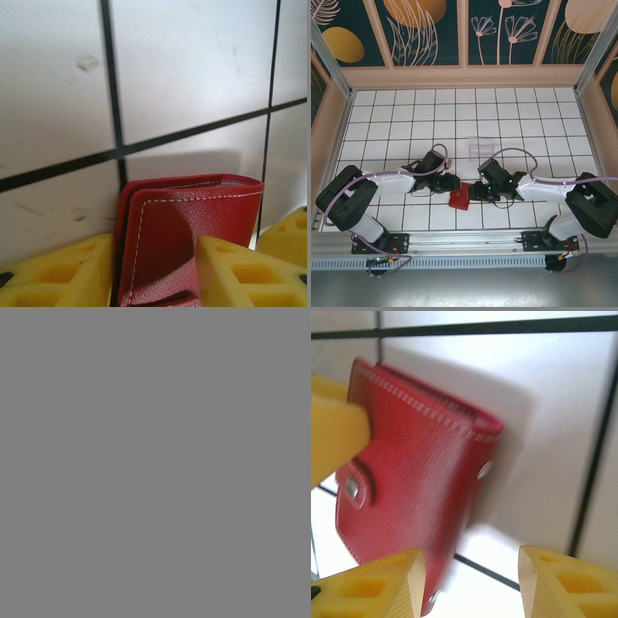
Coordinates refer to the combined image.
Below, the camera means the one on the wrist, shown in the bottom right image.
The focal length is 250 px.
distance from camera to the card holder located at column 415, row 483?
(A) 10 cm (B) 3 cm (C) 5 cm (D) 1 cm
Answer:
A
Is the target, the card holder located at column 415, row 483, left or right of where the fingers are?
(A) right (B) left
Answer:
B
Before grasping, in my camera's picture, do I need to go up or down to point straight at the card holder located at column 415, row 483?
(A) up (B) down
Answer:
A
